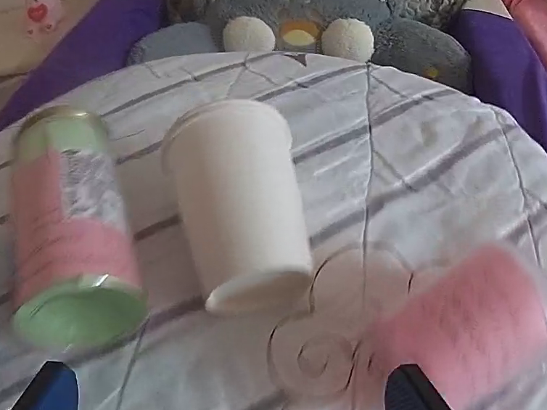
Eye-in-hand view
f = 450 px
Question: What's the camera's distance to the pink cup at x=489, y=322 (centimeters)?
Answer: 15

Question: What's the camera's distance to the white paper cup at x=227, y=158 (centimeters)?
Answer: 21

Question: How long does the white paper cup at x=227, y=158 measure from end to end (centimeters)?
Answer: 11

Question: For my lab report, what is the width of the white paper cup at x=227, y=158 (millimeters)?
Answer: 60

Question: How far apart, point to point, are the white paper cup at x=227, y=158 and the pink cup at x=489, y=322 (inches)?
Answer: 5

